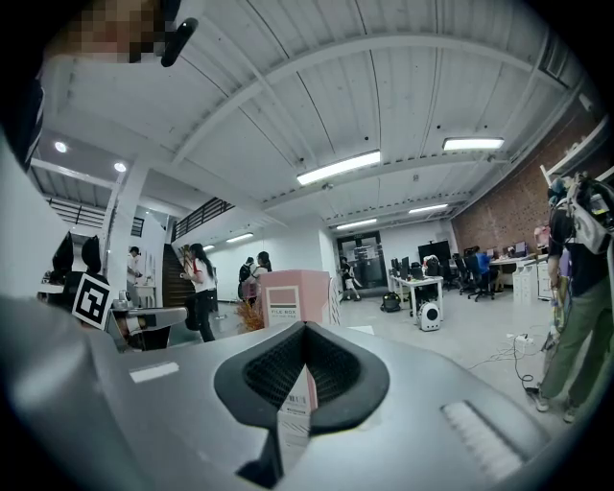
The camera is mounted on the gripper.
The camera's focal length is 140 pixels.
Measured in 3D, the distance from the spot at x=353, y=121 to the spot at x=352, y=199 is 2.21 metres.
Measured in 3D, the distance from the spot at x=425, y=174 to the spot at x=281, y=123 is 3.04 metres.
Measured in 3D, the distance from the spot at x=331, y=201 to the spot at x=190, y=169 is 3.10 metres.
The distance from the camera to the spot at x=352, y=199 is 3.57 metres.
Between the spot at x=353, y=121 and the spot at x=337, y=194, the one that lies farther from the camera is the spot at x=337, y=194.
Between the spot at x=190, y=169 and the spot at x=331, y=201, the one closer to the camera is the spot at x=190, y=169.
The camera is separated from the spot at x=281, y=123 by 1.46 metres.
